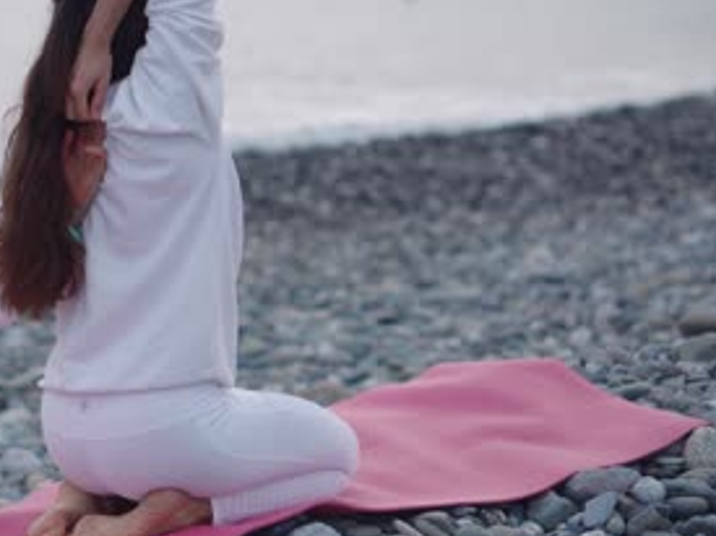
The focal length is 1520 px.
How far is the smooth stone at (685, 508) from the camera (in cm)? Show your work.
Edge pixels: (667, 507), (709, 505)
Real size ≈ 11.3 cm
Size in the image = √((709 − 667)² + (507 − 505)²) = 42 px
Distance = focal length × real size ÷ size in the image = 1520 × 11.3 ÷ 42 = 409.0 cm
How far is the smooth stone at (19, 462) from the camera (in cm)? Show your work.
Edge pixels: (1, 458), (43, 462)
Real size ≈ 17.9 cm
Size in the image = √((43 − 1)² + (462 − 458)²) = 42 px
Distance = focal length × real size ÷ size in the image = 1520 × 17.9 ÷ 42 = 647.8 cm
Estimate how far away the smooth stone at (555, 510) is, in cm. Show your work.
Edge pixels: (532, 521), (567, 498)
Real size ≈ 11.8 cm
Size in the image = √((567 − 532)² + (521 − 498)²) = 42 px
Distance = focal length × real size ÷ size in the image = 1520 × 11.8 ÷ 42 = 427.0 cm
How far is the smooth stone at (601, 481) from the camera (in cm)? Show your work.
Edge pixels: (563, 490), (639, 474)
Real size ≈ 22.1 cm
Size in the image = √((639 − 563)² + (490 − 474)²) = 78 px
Distance = focal length × real size ÷ size in the image = 1520 × 22.1 ÷ 78 = 430.7 cm
